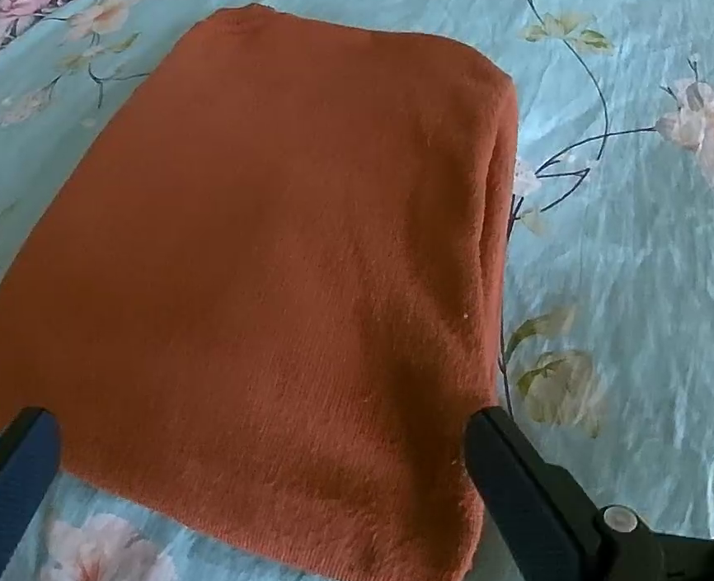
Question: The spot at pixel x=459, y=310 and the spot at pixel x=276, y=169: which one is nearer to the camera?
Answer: the spot at pixel x=459, y=310

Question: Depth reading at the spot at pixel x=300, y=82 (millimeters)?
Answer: 279 mm

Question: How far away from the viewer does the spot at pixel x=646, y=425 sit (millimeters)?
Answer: 178 mm

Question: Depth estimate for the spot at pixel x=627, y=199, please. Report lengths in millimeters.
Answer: 255 mm

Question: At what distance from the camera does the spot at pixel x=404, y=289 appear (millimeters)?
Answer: 196 mm

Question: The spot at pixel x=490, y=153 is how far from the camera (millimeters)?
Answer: 223 mm

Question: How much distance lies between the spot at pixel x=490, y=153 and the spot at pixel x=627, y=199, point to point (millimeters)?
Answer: 99 mm

